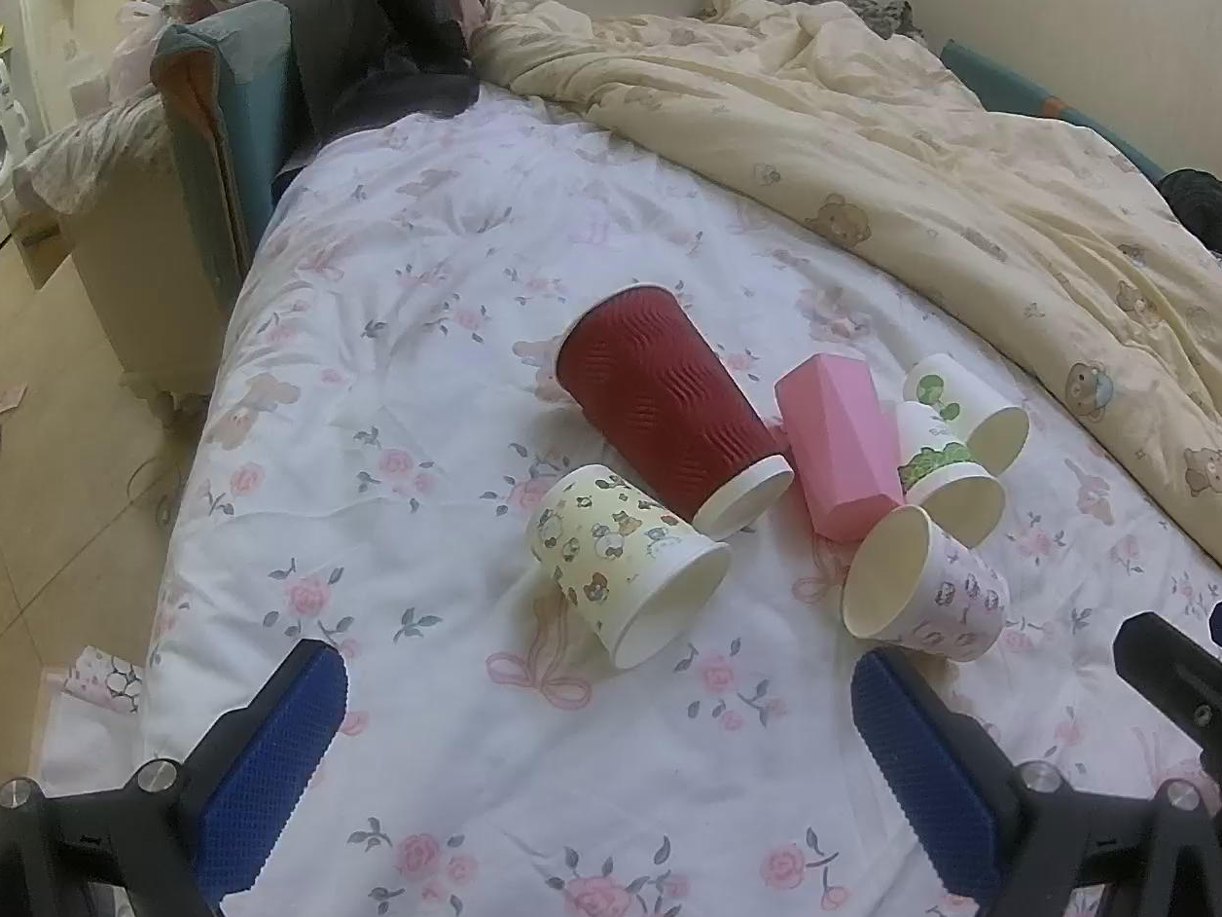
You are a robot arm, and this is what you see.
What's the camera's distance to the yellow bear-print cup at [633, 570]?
about 227 millimeters

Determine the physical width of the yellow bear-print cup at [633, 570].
about 57 millimeters

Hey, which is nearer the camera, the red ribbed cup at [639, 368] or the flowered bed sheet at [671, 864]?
the flowered bed sheet

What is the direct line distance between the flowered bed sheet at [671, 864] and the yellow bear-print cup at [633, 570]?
about 123 millimeters

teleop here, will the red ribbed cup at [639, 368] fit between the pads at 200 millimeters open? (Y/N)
Y

